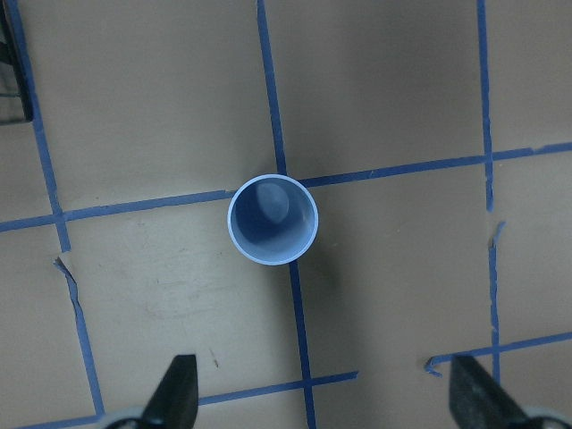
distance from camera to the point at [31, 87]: 0.405 m
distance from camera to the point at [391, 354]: 0.498 m
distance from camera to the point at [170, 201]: 0.439 m
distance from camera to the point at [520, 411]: 0.112 m
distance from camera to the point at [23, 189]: 0.420 m
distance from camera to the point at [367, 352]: 0.494 m
